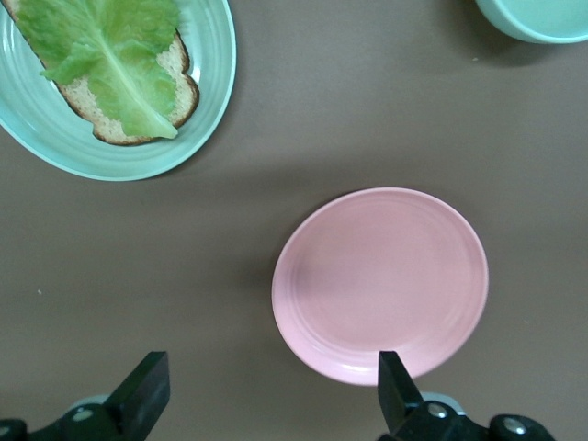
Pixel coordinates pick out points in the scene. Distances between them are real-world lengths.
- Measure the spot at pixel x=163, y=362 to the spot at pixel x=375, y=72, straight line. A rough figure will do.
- 26 centimeters
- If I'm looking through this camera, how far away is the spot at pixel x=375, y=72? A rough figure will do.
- 29 centimeters
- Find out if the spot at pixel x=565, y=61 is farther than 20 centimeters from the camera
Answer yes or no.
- yes
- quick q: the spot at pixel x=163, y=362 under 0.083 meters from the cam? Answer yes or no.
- no
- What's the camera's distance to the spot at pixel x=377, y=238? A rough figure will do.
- 33 centimeters
